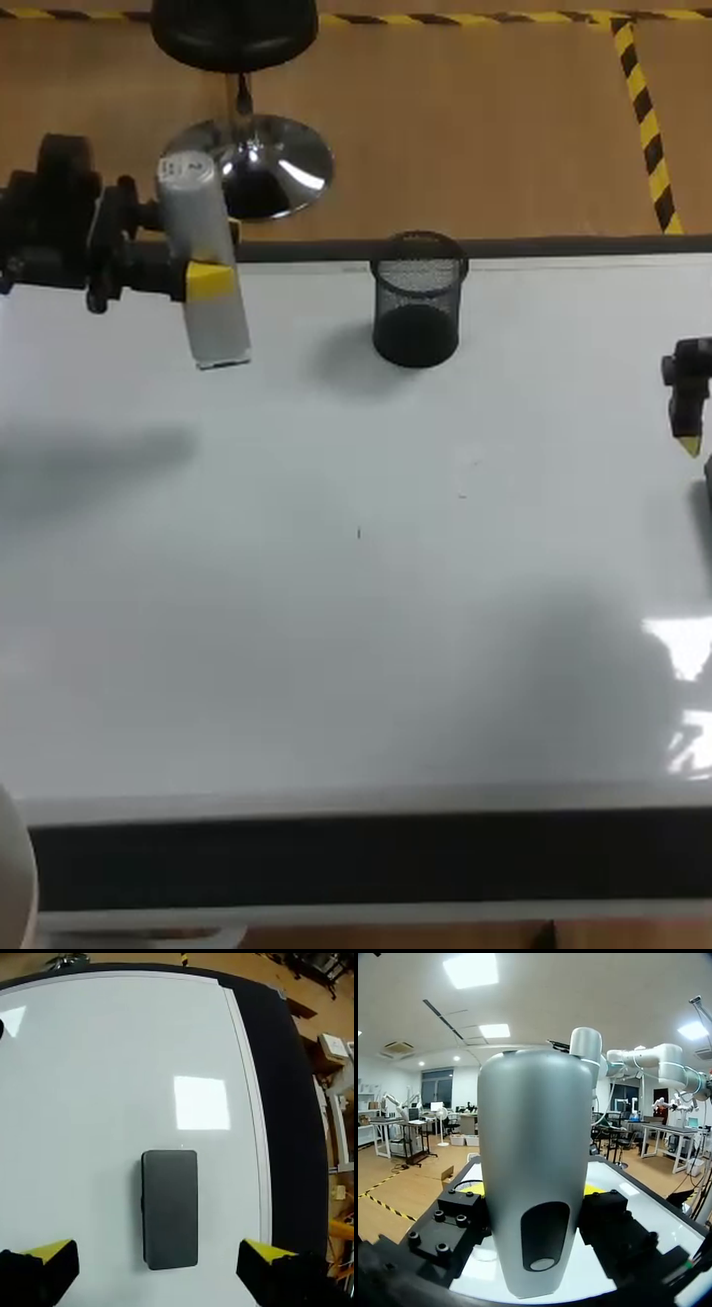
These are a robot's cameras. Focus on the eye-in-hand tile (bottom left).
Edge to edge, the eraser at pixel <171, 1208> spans 48 millimeters.
